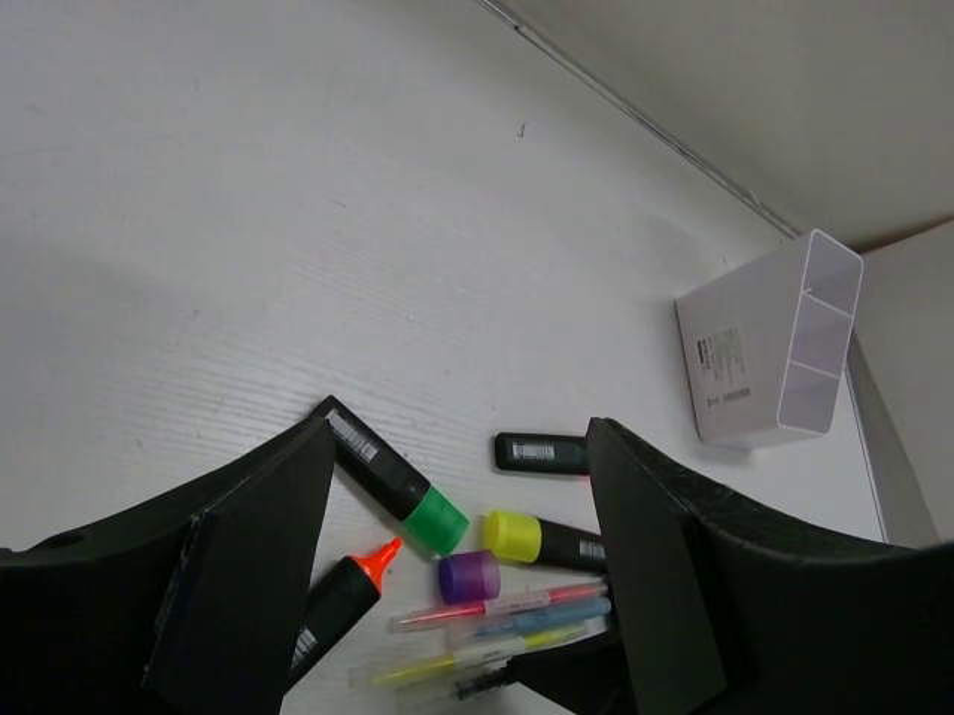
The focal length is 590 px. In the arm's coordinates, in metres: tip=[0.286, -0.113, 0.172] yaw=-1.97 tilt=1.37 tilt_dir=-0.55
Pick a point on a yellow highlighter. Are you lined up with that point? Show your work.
Yellow highlighter: pixel (479, 654)
Going straight down, the gripper lands at: (259, 522)
Gap right in the picture ~ 0.128 m
Gap up in the picture ~ -0.058 m
Picture right, in the arm's axes = (cos(yaw), sin(yaw)) = (cos(-1.97), sin(-1.97)) = (-0.389, -0.921)
Picture up, in the arm's axes = (-sin(yaw), cos(yaw)) = (0.921, -0.389)
Move = gap right * picture right + gap up * picture up = 0.128 * (-0.389, -0.921) + (-0.058) * (0.921, -0.389) = (-0.103, -0.095) m
New position = tip + move = (0.286, -0.113) + (-0.103, -0.095) = (0.183, -0.208) m
Distance to move = sqrt((-0.103)**2 + (-0.095)**2) = 0.140 m
Lined up (within 0.02 m)? 0.140 >= 0.02, so no
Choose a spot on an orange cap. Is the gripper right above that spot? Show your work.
Orange cap: pixel (376, 562)
Going straight down, the gripper lands at: (259, 522)
Gap right in the picture ~ 0.056 m
Gap up in the picture ~ -0.014 m
Picture right, in the arm's axes = (cos(yaw), sin(yaw)) = (cos(-1.97), sin(-1.97)) = (-0.389, -0.921)
Picture up, in the arm's axes = (-sin(yaw), cos(yaw)) = (0.921, -0.389)
Move = gap right * picture right + gap up * picture up = 0.056 * (-0.389, -0.921) + (-0.014) * (0.921, -0.389) = (-0.035, -0.046) m
New position = tip + move = (0.286, -0.113) + (-0.035, -0.046) = (0.251, -0.159) m
Distance to move = sqrt((-0.035)**2 + (-0.046)**2) = 0.058 m
Lined up (within 0.02 m)? 0.058 >= 0.02, so no
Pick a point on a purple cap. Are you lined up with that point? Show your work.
Purple cap: pixel (468, 577)
Going straight down, the gripper lands at: (259, 522)
Gap right in the picture ~ 0.111 m
Gap up in the picture ~ -0.019 m
Picture right, in the arm's axes = (cos(yaw), sin(yaw)) = (cos(-1.97), sin(-1.97)) = (-0.389, -0.921)
Picture up, in the arm's axes = (-sin(yaw), cos(yaw)) = (0.921, -0.389)
Move = gap right * picture right + gap up * picture up = 0.111 * (-0.389, -0.921) + (-0.019) * (0.921, -0.389) = (-0.061, -0.095) m
New position = tip + move = (0.286, -0.113) + (-0.061, -0.095) = (0.225, -0.208) m
Distance to move = sqrt((-0.061)**2 + (-0.095)**2) = 0.113 m
Lined up (within 0.02 m)? 0.113 >= 0.02, so no
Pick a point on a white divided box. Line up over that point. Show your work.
White divided box: pixel (766, 328)
Going straight down, the gripper lands at: (259, 522)
Gap right in the picture ~ 0.350 m
Gap up in the picture ~ 0.174 m
Picture right, in the arm's axes = (cos(yaw), sin(yaw)) = (cos(-1.97), sin(-1.97)) = (-0.389, -0.921)
Picture up, in the arm's axes = (-sin(yaw), cos(yaw)) = (0.921, -0.389)
Move = gap right * picture right + gap up * picture up = 0.350 * (-0.389, -0.921) + 0.174 * (0.921, -0.389) = (0.024, -0.390) m
New position = tip + move = (0.286, -0.113) + (0.024, -0.390) = (0.310, -0.503) m
Distance to move = sqrt(0.024**2 + (-0.390)**2) = 0.391 m
Lined up before the move (within 0.02 m)? 0.391 >= 0.02, so no
